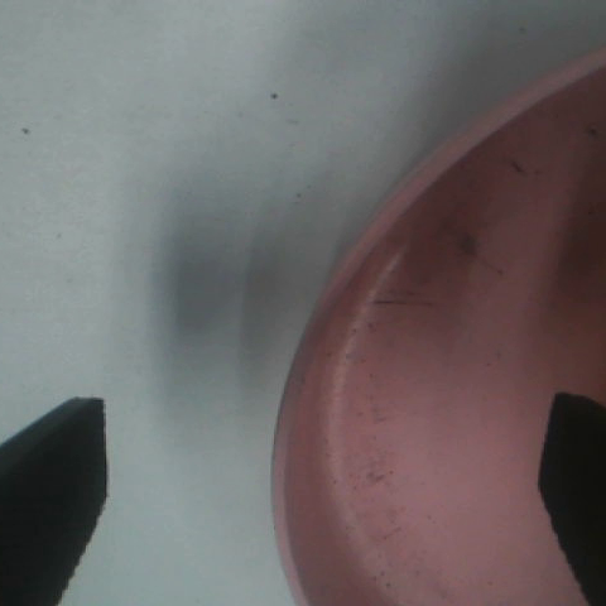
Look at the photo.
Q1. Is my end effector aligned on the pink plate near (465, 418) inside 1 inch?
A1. No.

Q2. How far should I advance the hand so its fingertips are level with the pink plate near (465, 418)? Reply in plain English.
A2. The along-axis distance from the fingertips to the pink plate near (465, 418) works out to 3.9 centimetres.

